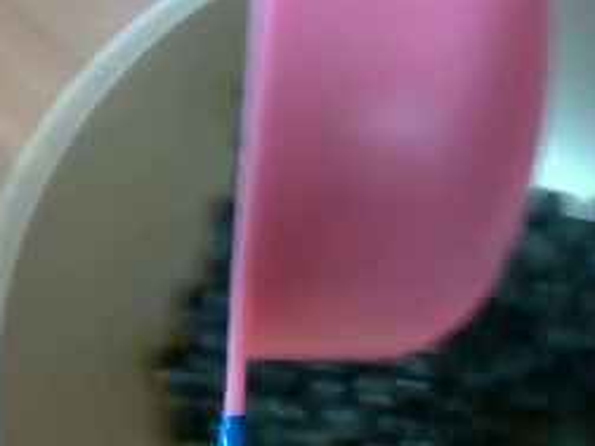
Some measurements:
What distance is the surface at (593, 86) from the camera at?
16.4 cm.

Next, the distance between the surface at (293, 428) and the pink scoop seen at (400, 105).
11.3 cm.

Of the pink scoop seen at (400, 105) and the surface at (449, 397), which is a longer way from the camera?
The surface at (449, 397).

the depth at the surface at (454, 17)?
9.3 cm.

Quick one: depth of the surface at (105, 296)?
19.9 cm.

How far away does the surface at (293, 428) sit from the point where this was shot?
18.4 cm.

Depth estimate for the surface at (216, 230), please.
21.8 cm.

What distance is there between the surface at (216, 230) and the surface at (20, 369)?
6.8 cm.

